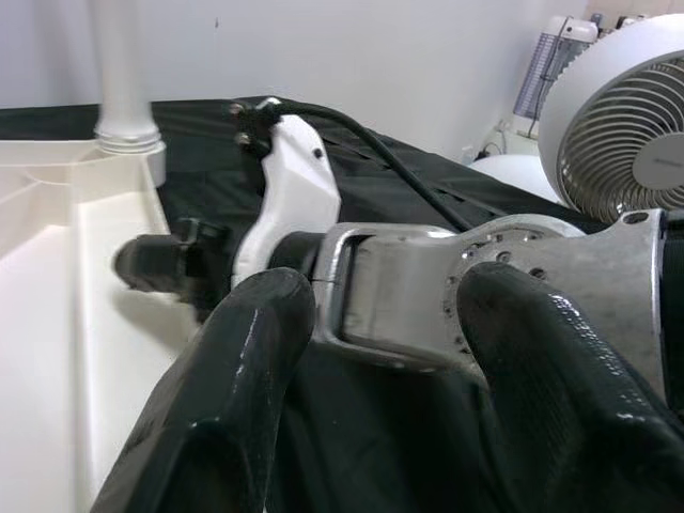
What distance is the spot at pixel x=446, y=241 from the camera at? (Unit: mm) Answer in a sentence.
In this image, the depth of the spot at pixel x=446, y=241 is roughly 147 millimetres.
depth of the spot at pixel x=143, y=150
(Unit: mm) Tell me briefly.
The spot at pixel x=143, y=150 sits 367 millimetres from the camera.
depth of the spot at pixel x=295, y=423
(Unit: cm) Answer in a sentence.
The spot at pixel x=295, y=423 lies at roughly 20.6 centimetres from the camera.
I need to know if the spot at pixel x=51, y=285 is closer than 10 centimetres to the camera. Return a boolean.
false
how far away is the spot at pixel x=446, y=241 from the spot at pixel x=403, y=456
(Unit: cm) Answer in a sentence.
Taking depth into account, the spot at pixel x=403, y=456 and the spot at pixel x=446, y=241 are 11.2 centimetres apart.
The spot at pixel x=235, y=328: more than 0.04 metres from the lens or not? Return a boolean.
true
